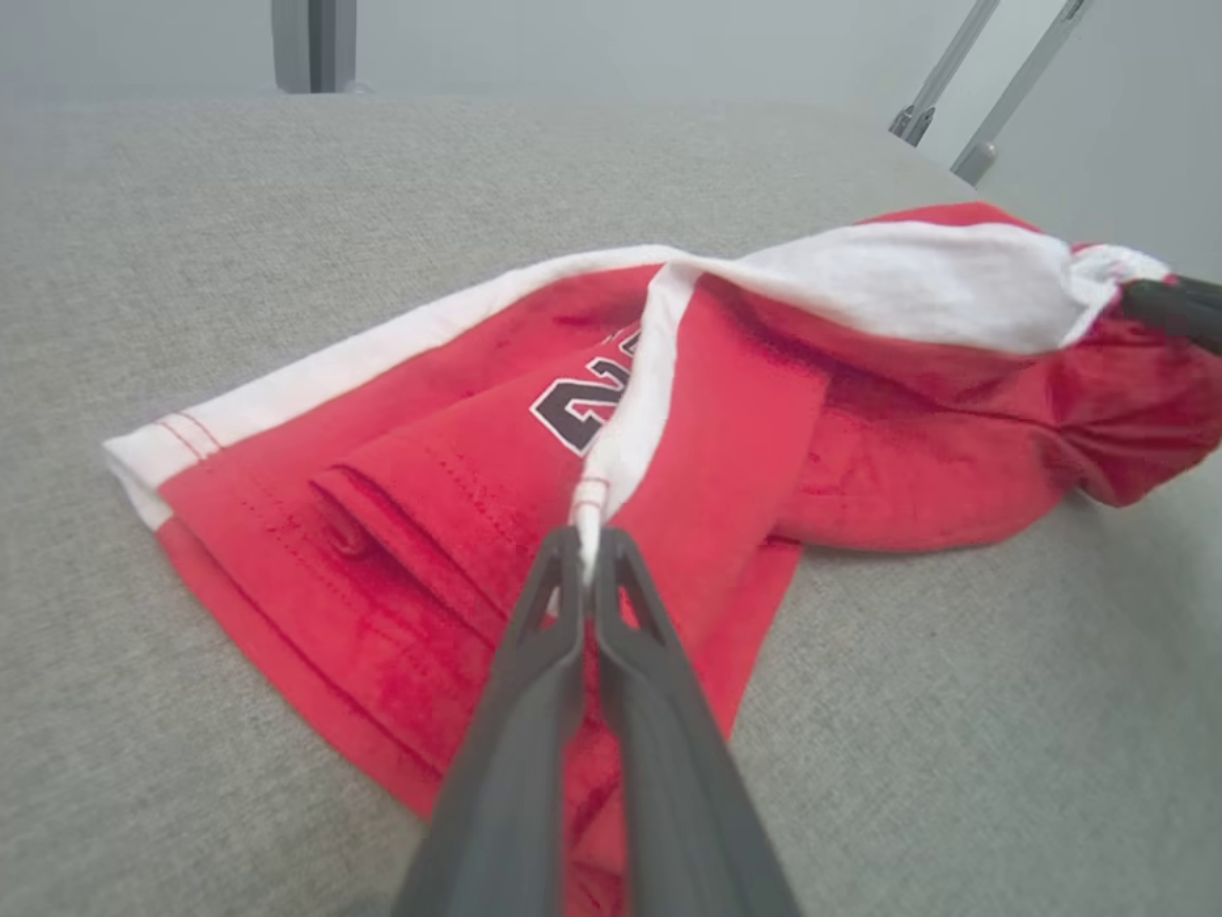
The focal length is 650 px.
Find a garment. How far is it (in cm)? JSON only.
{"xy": [858, 391], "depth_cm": 19.5}
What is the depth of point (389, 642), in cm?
12.8
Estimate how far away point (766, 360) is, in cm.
18.4
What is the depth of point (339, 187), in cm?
23.1
